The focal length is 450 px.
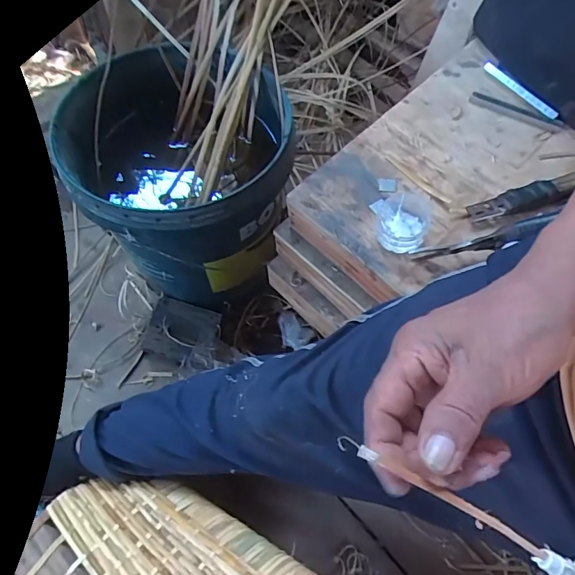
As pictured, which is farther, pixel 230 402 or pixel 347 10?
pixel 347 10

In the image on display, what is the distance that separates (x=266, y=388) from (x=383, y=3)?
1014 millimetres

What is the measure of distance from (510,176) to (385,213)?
16.2 cm

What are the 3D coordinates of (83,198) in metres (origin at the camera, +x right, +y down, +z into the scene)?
(-0.240, -0.105, 0.533)

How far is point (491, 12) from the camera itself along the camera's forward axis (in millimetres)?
579

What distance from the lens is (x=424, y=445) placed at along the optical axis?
8.03 inches

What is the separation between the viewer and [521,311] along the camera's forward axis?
219mm

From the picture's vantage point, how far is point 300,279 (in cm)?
62.3

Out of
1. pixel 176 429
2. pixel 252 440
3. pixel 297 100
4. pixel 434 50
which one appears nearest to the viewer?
pixel 252 440

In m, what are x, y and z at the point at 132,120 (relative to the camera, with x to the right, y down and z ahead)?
(-0.236, -0.254, 0.690)

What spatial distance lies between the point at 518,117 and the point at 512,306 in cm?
43.9

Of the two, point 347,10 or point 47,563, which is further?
point 347,10

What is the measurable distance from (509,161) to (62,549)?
0.691m

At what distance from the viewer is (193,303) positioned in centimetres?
75.8

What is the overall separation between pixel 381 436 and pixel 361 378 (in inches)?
7.28

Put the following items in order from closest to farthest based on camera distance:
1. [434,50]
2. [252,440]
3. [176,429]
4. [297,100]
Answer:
[252,440] → [176,429] → [434,50] → [297,100]

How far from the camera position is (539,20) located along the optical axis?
19.79 inches

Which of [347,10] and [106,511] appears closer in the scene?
[106,511]

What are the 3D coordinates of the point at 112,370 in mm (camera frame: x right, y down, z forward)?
(-292, 139, 758)

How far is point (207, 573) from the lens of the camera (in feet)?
1.477

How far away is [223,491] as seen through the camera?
0.644 metres

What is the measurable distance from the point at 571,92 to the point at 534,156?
80 millimetres

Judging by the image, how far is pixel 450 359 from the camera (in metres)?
0.224
